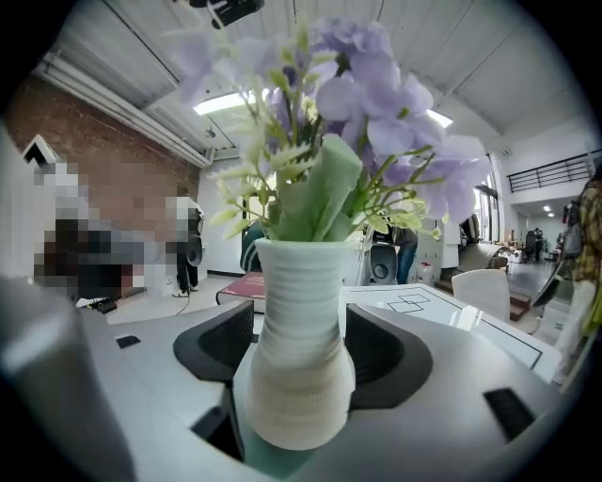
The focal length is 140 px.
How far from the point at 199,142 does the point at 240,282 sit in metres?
3.449

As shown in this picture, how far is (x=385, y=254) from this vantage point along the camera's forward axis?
1488 mm

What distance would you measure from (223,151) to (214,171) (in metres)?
0.515

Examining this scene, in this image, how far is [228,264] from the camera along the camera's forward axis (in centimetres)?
290.5

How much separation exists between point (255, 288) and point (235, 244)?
111.07 inches

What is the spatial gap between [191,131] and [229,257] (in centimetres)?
267.3

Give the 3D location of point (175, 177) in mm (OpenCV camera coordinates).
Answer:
(-2415, -1149, 2106)

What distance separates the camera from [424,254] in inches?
89.37

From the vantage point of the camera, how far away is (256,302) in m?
0.339

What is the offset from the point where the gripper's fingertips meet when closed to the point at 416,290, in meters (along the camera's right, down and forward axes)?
(0.478, 0.165, 0.358)

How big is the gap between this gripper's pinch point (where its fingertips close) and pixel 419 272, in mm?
3176

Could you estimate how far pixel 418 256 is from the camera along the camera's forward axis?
227.7cm

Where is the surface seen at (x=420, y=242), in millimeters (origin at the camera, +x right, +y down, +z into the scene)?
(2333, 108, 2271)

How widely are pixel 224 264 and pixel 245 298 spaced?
3024 millimetres

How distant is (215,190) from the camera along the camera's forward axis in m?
2.876

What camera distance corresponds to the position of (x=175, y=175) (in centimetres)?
209.8

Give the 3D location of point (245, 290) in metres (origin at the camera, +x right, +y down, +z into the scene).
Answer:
(-0.156, 0.154, 0.380)

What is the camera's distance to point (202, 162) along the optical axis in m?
2.491

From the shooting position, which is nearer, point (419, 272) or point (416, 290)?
point (416, 290)

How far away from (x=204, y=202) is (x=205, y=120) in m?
1.764

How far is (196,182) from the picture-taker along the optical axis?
2705mm
